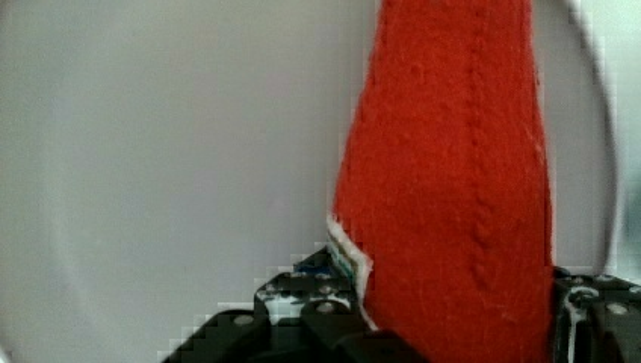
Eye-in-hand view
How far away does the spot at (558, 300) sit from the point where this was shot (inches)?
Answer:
About 5.5 in
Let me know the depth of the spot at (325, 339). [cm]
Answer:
About 9.3 cm
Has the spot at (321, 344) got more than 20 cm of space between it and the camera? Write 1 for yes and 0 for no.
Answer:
0
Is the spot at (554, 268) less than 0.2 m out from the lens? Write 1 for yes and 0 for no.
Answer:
1
